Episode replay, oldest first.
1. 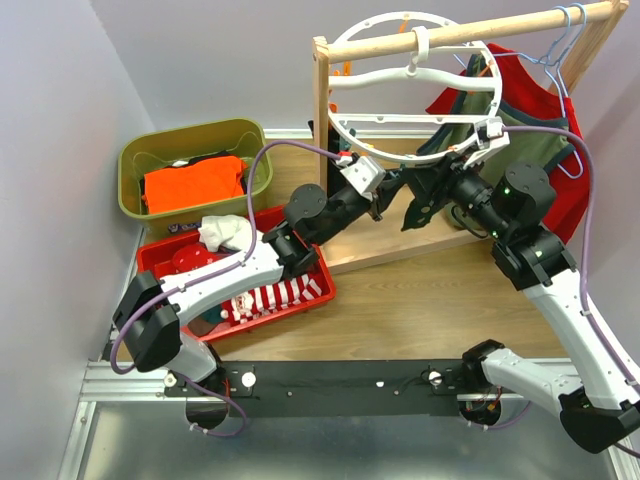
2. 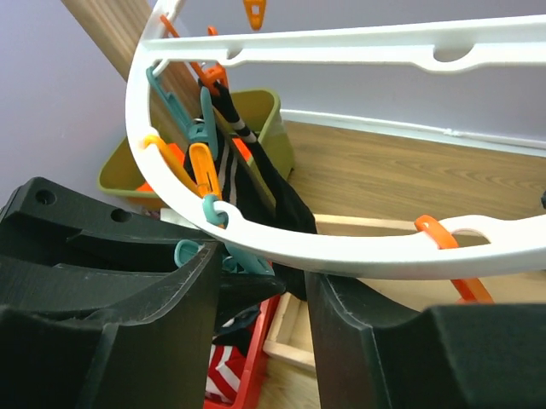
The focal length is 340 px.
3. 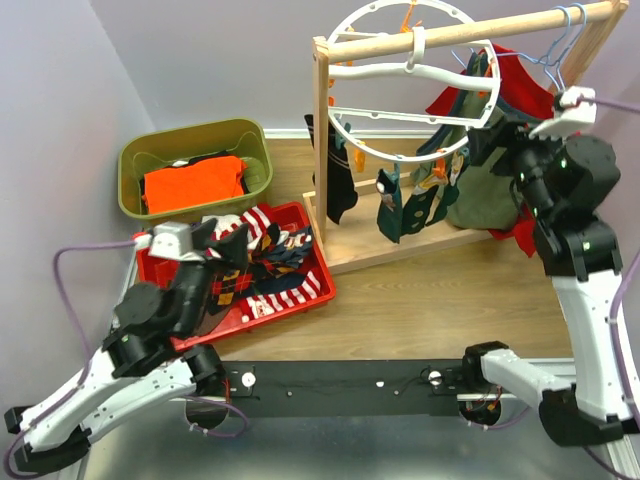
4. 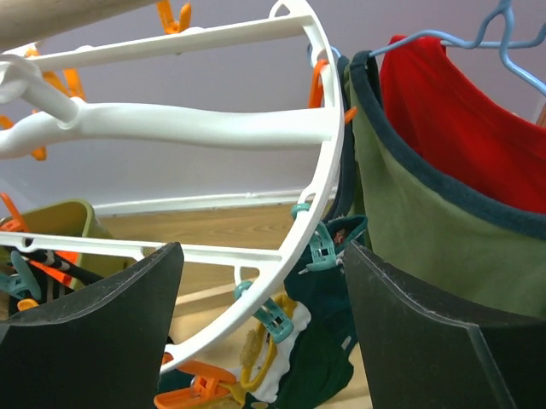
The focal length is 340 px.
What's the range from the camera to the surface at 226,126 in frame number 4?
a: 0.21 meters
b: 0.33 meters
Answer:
a
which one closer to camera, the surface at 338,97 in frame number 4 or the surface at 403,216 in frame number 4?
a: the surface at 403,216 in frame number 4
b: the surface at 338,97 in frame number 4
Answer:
b
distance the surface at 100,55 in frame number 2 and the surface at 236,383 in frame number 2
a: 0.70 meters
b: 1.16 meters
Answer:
a
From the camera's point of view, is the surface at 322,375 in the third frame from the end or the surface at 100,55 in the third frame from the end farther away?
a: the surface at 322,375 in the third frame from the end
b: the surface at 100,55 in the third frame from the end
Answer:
b
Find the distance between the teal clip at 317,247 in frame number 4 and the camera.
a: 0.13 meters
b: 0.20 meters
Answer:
b
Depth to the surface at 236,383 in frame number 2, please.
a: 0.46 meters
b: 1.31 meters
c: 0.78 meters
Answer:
a
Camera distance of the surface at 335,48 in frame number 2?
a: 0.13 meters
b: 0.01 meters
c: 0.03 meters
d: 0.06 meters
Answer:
a
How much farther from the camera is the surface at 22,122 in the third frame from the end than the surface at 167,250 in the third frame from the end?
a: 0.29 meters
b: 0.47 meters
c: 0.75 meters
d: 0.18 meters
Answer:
b
